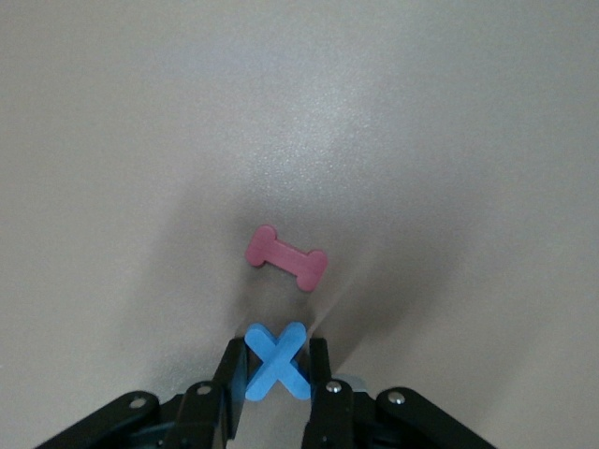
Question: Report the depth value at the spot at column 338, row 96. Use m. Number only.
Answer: 0.148

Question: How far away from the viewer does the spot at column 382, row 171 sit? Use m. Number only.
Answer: 0.149

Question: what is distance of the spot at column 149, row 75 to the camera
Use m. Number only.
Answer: 0.149

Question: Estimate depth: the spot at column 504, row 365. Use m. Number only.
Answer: 0.153

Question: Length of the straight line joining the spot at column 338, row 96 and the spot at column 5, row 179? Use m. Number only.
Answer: 0.146

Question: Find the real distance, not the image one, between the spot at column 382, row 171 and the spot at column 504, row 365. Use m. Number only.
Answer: 0.098

